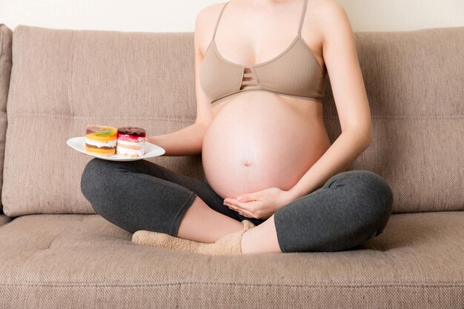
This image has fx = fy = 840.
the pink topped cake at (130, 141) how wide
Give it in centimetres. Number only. 6
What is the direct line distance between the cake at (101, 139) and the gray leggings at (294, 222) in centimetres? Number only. 45
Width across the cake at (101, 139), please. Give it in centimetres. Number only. 6
